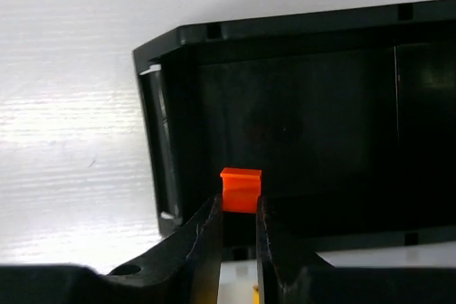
Q1. Question for the scene: gripper goes 30 millimeters ahead in its facing direction — is the black bin located at 318,31 still beyond it? (Y/N)
A1. Y

Q2. Hey, is the hand aimed at the small orange brick located at 241,187 to within about 20 millimeters? (Y/N)
A2. Y

Q3. What's the range from the camera to the small orange brick located at 241,187? (in millimeters)
A3. 143

Q4. What lateral offset do the fingertips have to make up to be aligned with the black bin located at 318,31? (in millimeters) Count left as positive.
A4. -36

